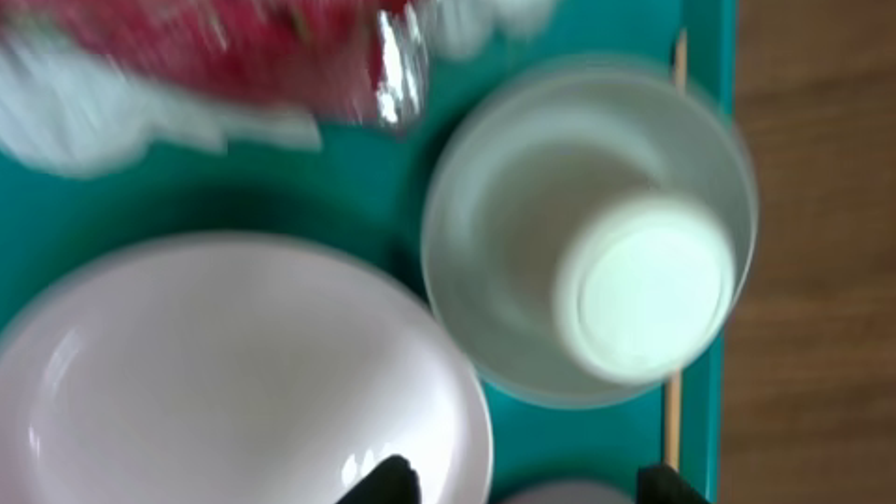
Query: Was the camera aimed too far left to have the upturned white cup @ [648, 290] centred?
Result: Yes
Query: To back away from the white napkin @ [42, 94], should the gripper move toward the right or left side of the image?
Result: Right
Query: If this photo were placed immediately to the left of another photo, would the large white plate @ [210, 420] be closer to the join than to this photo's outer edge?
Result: No
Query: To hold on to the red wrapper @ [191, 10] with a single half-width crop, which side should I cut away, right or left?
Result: Right
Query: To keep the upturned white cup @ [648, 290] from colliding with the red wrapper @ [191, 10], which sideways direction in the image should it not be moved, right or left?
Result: Left
